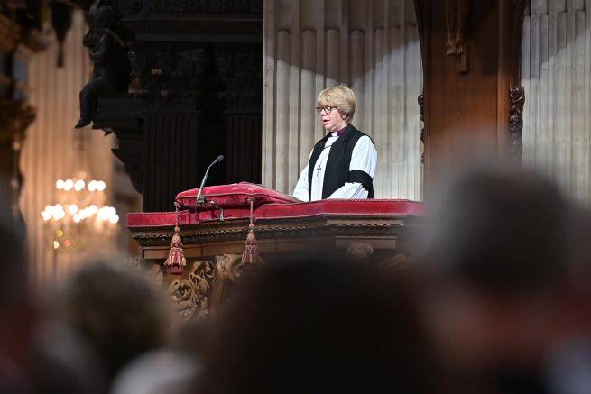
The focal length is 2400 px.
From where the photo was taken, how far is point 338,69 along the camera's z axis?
1769 centimetres

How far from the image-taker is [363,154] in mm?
12984

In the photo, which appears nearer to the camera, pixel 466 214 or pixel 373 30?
pixel 466 214

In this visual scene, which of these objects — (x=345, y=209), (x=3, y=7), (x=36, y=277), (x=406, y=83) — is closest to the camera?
(x=36, y=277)

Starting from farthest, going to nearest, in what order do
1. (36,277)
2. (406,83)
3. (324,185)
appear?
(406,83) → (324,185) → (36,277)

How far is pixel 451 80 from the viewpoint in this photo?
15.0m

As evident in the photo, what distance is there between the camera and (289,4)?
17893mm

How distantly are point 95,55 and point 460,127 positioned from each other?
10.3 m

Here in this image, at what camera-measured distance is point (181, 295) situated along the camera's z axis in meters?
11.9

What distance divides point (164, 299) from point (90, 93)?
68.4ft

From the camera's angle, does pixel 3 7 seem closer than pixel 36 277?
No

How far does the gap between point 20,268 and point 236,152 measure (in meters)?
20.0

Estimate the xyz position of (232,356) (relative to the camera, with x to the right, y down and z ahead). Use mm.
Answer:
(-71, 180, 2705)

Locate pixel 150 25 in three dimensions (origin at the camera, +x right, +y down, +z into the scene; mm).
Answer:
(-1371, -1618, 22638)

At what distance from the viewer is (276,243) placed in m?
11.1

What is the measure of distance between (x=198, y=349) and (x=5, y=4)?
3020cm

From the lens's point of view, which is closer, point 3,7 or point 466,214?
point 466,214

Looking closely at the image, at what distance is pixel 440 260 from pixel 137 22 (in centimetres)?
1973

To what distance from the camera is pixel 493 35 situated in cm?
1481

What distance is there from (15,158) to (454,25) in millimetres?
24880

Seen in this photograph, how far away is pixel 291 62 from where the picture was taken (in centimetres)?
1772

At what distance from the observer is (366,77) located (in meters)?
17.6

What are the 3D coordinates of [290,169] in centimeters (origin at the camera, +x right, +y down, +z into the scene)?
(-3, -20, 1756)
